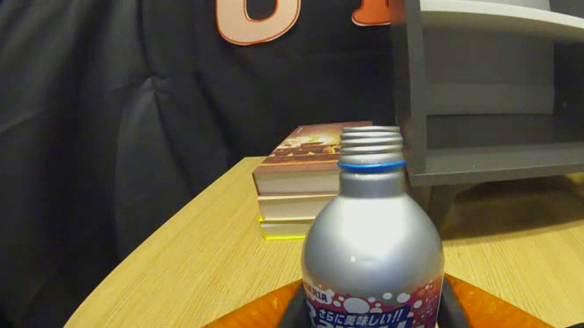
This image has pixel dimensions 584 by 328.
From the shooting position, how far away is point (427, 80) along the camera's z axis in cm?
47.9

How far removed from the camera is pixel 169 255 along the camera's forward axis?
1.428 ft

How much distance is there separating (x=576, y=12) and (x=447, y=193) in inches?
19.73

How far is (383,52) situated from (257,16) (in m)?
0.391

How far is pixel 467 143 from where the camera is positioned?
13.09 inches

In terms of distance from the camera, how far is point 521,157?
0.261 meters

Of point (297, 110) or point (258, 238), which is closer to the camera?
point (258, 238)

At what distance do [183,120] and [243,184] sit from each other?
1.299ft

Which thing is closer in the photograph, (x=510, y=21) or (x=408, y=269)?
(x=408, y=269)

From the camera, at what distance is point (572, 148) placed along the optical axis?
247 mm

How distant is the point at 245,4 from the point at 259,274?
79.3cm

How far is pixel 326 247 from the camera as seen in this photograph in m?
0.104

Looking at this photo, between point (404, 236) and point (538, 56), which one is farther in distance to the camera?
point (538, 56)

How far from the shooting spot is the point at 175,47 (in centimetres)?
82.2

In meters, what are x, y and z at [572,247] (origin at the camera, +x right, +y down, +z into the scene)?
(0.363, 0.140, 0.225)

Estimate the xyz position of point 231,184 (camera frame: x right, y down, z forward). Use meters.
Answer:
(-0.156, 0.057, 0.710)

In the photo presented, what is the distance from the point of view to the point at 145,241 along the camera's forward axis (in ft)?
1.588

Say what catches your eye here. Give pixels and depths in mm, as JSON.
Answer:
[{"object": "grey cabinet", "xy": [503, 158], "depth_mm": 270}, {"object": "wooden table", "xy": [556, 266], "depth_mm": 212}, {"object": "silver bottle", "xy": [372, 258], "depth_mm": 92}]
